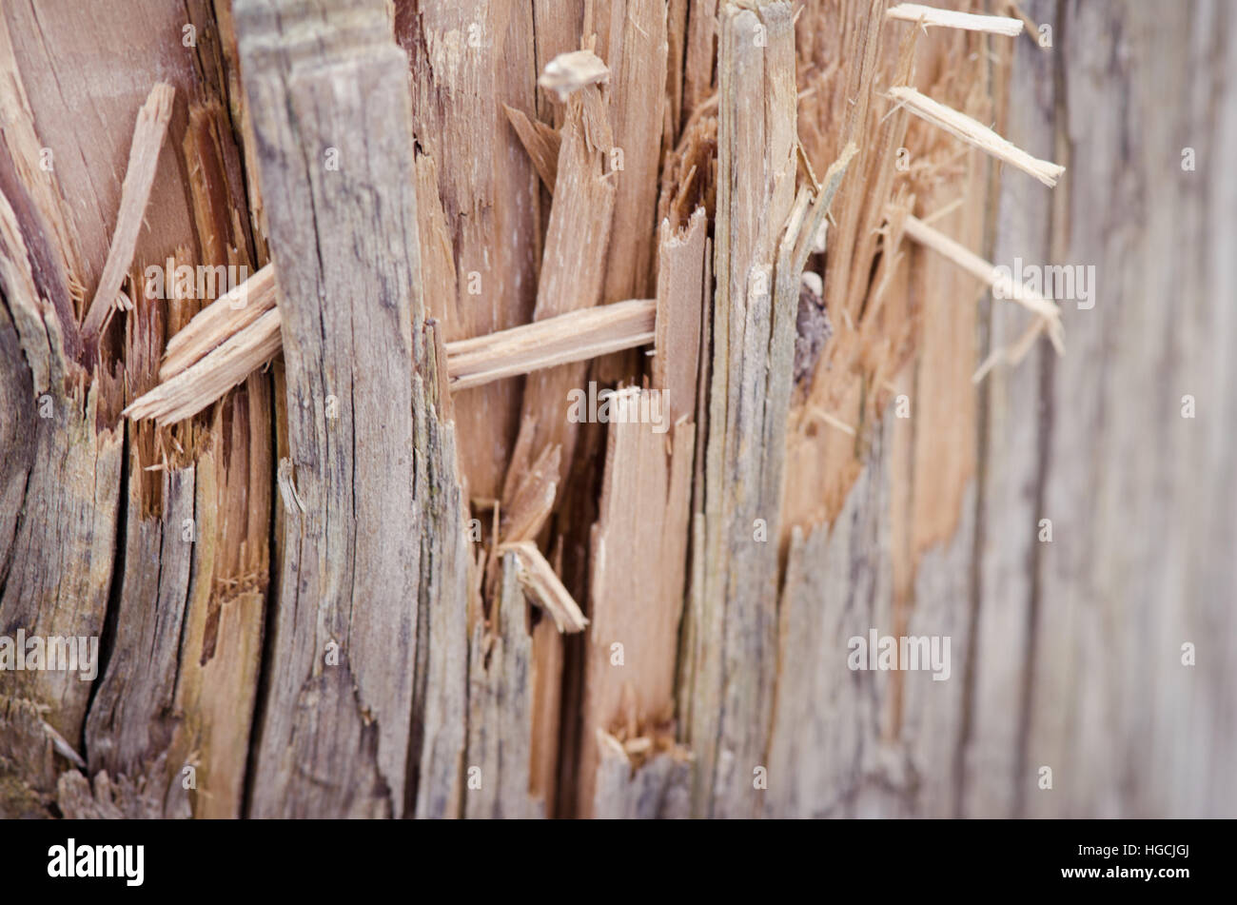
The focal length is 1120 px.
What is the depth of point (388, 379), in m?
0.26
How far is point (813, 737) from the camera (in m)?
0.33
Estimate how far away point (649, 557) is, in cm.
29.4
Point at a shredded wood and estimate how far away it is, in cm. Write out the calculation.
Position in the image: (131, 203)
Opposite edges: (97, 334), (164, 82)
Span in pixels = sqrt((164 - 97)**2 + (334 - 82)**2) = 261 px
Real span ~ 6.0 cm
Distance from the camera = focal length * real span / span in pixels = 1120 * 6.0 / 261 = 25.7 cm
